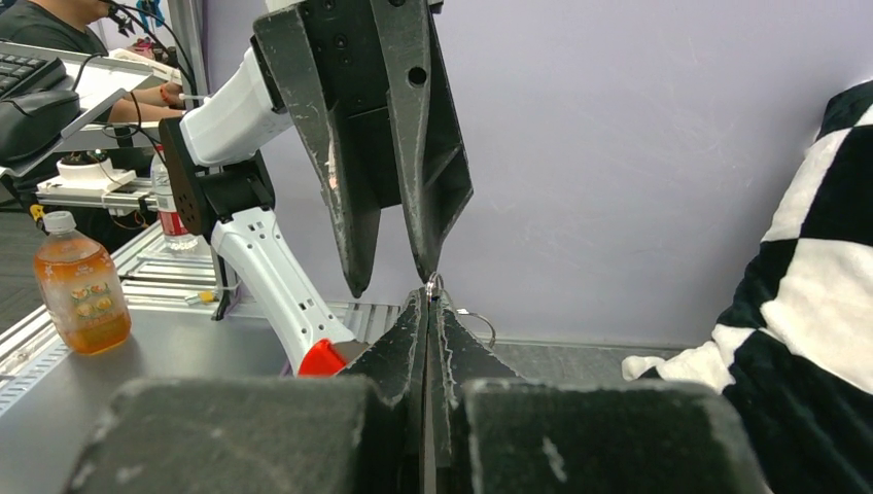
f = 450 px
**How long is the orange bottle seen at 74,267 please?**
~8.1in

